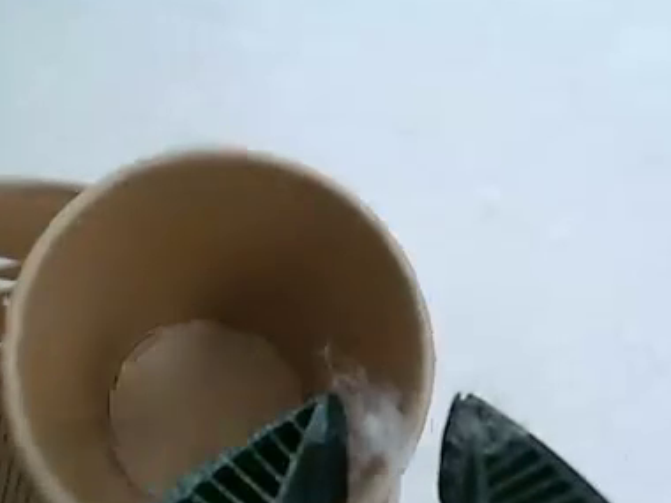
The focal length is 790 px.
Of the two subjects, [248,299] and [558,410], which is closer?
[248,299]

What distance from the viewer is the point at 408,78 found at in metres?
0.411

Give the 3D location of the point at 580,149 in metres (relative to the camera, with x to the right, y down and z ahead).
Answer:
(0.129, -0.054, 0.418)

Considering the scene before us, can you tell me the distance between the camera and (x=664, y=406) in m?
0.366

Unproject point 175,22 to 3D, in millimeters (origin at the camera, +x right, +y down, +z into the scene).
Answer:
(-75, -108, 392)

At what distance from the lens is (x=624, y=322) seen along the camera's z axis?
0.381 m

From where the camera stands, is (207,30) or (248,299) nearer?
(248,299)

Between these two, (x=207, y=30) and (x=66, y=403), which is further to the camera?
(x=207, y=30)

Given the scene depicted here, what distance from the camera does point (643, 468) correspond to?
0.351 metres

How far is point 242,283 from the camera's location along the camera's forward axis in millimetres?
205

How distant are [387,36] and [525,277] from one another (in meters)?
0.144

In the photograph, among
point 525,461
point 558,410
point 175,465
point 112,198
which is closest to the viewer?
point 525,461

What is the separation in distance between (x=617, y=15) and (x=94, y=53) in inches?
11.34

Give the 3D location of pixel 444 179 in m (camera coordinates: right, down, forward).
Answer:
(0.053, -0.036, 0.392)

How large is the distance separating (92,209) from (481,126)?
0.287 metres

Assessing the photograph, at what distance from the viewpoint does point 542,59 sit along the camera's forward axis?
1.432 ft

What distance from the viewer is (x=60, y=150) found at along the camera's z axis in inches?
13.90

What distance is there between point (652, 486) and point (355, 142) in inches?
8.31

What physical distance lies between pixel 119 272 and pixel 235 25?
24.6cm

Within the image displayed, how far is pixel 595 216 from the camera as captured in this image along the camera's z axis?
1.323ft

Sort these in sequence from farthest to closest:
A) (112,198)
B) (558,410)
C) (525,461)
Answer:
(558,410) → (112,198) → (525,461)

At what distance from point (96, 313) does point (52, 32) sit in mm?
234

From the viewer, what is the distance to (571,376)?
362mm
